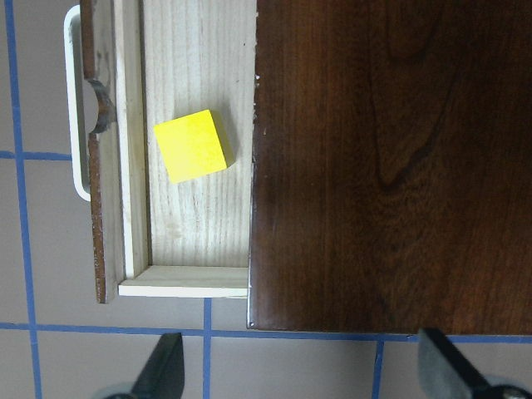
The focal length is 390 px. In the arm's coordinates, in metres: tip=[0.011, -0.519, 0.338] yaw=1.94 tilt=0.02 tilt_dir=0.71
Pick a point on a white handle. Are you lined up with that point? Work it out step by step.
White handle: pixel (72, 21)
Where the gripper would land: (284, 253)
Gap right in the image ≈ -0.169 m
Gap up in the image ≈ 0.188 m
Image right, in the arm's axes = (cos(yaw), sin(yaw)) = (cos(1.94), sin(1.94)) = (-0.361, 0.933)
Image up, in the arm's axes = (-sin(yaw), cos(yaw)) = (-0.933, -0.361)
Move = gap right * image right + gap up * image up = -0.169 * (-0.361, 0.933) + 0.188 * (-0.933, -0.361) = (-0.114, -0.226) m
Target = tip + move = (0.011, -0.519) + (-0.114, -0.226) = (-0.103, -0.745) m
Length of the move = sqrt((-0.114)^2 + (-0.226)^2) = 0.253 m
Lined up (within 0.02 m)? 0.253 >= 0.02, so no
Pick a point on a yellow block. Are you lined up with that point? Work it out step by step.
Yellow block: pixel (193, 141)
Where the gripper would land: (284, 253)
Gap right in the image ≈ -0.071 m
Gap up in the image ≈ 0.086 m
Image right, in the arm's axes = (cos(yaw), sin(yaw)) = (cos(1.94), sin(1.94)) = (-0.361, 0.933)
Image up, in the arm's axes = (-sin(yaw), cos(yaw)) = (-0.933, -0.361)
Move = gap right * image right + gap up * image up = -0.071 * (-0.361, 0.933) + 0.086 * (-0.933, -0.361) = (-0.055, -0.097) m
Target = tip + move = (0.011, -0.519) + (-0.055, -0.097) = (-0.044, -0.616) m
Length of the move = sqrt((-0.055)^2 + (-0.097)^2) = 0.112 m
Lined up (within 0.02 m)? 0.112 >= 0.02, so no
